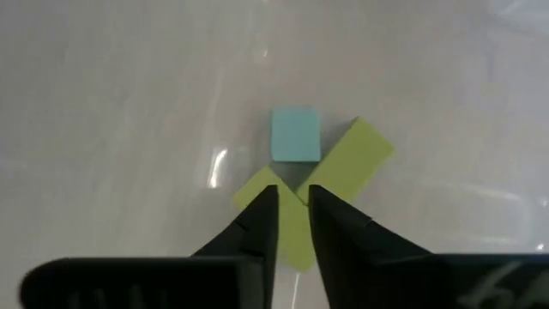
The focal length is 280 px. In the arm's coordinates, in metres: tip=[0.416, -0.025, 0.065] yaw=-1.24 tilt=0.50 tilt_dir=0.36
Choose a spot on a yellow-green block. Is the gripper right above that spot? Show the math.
Yellow-green block: pixel (344, 172)
Where the gripper would land: (292, 197)
Offset right in the image ≈ 0.031 m
Offset up in the image ≈ 0.015 m
Image right, in the arm's axes = (cos(yaw), sin(yaw)) = (cos(-1.24), sin(-1.24)) = (0.325, -0.946)
Image up, in the arm's axes = (-sin(yaw), cos(yaw)) = (0.946, 0.325)
Move = offset right * image right + offset up * image up = 0.031 * (0.325, -0.946) + 0.015 * (0.946, 0.325) = (0.024, -0.024) m
Goal = tip + move = (0.416, -0.025) + (0.024, -0.024) = (0.440, -0.049) m
Distance to move = sqrt(0.024^2 + (-0.024)^2) = 0.034 m
Lined up (within 0.02 m)? 0.034 >= 0.02, so no
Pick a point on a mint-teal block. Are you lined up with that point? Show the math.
Mint-teal block: pixel (296, 119)
Where the gripper would land: (292, 197)
Offset right in the image ≈ 0.003 m
Offset up in the image ≈ 0.046 m
Image right, in the arm's axes = (cos(yaw), sin(yaw)) = (cos(-1.24), sin(-1.24)) = (0.325, -0.946)
Image up, in the arm's axes = (-sin(yaw), cos(yaw)) = (0.946, 0.325)
Move = offset right * image right + offset up * image up = 0.003 * (0.325, -0.946) + 0.046 * (0.946, 0.325) = (0.044, 0.012) m
Goal = tip + move = (0.416, -0.025) + (0.044, 0.012) = (0.460, -0.013) m
Distance to move = sqrt(0.044^2 + 0.012^2) = 0.046 m
Lined up (within 0.02 m)? 0.046 >= 0.02, so no
